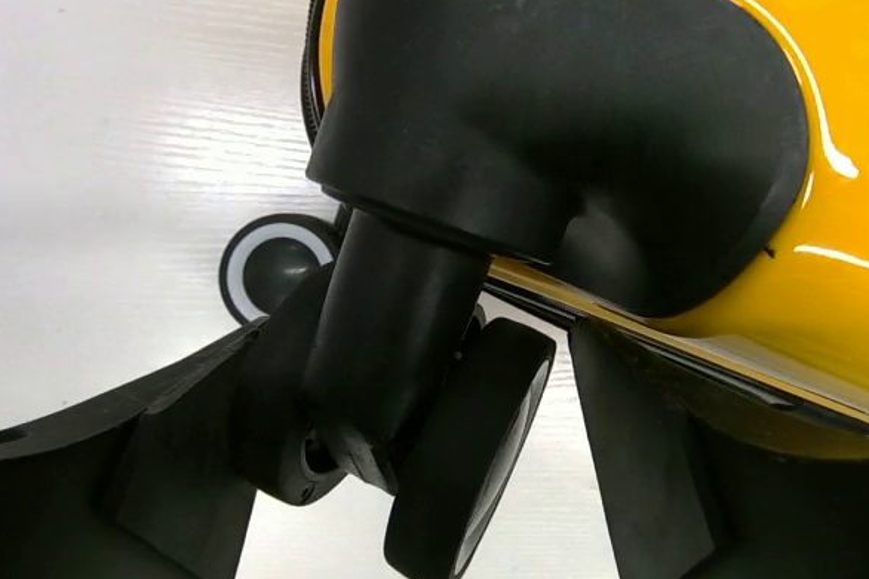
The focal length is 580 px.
Query: Which direction word would mislead someone about where the black caster wheel is relative to the yellow shell, left or right?
Result: right
Query: Scanning the photo bottom row first and moving up, which gets encountered earlier, the yellow shell or the black caster wheel?
Result: the black caster wheel
Query: Suppose the image is a map with north at the bottom. Is the black caster wheel north of the yellow shell?
Result: yes
Query: Measuring sideways from the yellow shell, which edge of the frame, right or left, could a ruler reach only in the longest distance?
Result: left
